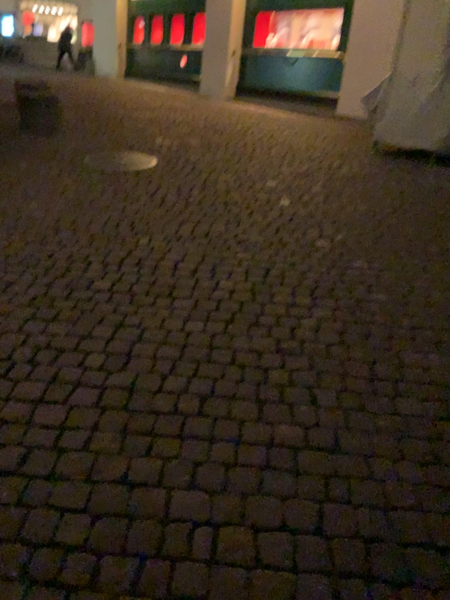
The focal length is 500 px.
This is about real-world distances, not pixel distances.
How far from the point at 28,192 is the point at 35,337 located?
2.11m

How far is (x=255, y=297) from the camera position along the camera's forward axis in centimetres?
263

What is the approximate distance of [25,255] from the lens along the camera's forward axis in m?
3.06

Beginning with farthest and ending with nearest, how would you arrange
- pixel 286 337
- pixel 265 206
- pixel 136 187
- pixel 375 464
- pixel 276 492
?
1. pixel 136 187
2. pixel 265 206
3. pixel 286 337
4. pixel 375 464
5. pixel 276 492

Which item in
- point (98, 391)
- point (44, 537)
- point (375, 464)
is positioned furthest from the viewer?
point (98, 391)

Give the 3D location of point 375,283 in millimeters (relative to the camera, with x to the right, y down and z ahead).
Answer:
(852, -56, 2830)

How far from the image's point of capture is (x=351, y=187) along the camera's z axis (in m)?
4.31

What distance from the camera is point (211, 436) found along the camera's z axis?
173 centimetres

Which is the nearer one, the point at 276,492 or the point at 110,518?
the point at 110,518

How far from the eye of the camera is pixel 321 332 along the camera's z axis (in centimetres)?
234

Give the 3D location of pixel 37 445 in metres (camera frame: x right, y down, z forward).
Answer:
(-0.62, 0.50, 1.66)

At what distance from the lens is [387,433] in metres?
1.78

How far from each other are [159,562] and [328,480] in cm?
59

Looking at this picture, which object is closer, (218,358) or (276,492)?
(276,492)

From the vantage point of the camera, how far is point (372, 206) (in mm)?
4035

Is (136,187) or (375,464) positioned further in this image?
(136,187)

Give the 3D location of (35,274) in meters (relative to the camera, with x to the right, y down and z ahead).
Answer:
(-1.06, -0.11, 2.81)

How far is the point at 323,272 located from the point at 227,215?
3.54 feet

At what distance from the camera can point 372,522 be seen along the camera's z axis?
1.40 meters

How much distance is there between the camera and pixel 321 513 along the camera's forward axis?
1424 mm

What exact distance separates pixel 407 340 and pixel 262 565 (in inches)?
53.6

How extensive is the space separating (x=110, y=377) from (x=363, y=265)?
177 centimetres

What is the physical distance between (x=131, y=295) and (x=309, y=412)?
117 centimetres
